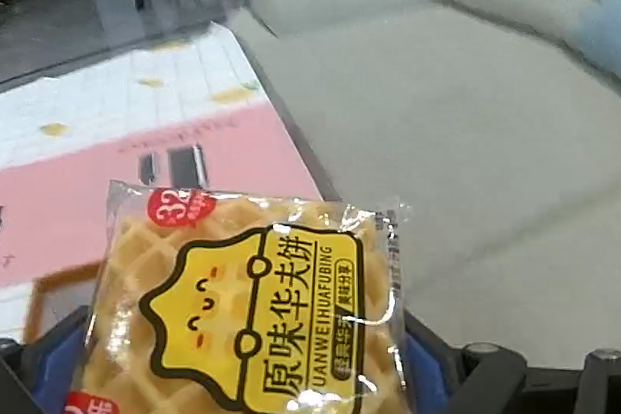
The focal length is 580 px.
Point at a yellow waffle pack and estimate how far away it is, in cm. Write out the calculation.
Position in the image: (250, 322)
Endpoints: (88, 328), (400, 353)
Size in pixels = √((400 - 88)² + (353 - 328)²) = 313 px
Real size ≈ 6.3 cm
Distance from the camera = focal length · real size / size in pixels = 580 · 6.3 / 313 = 11.7 cm
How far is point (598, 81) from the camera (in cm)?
62.8
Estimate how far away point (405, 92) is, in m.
0.734
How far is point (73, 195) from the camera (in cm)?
68.4
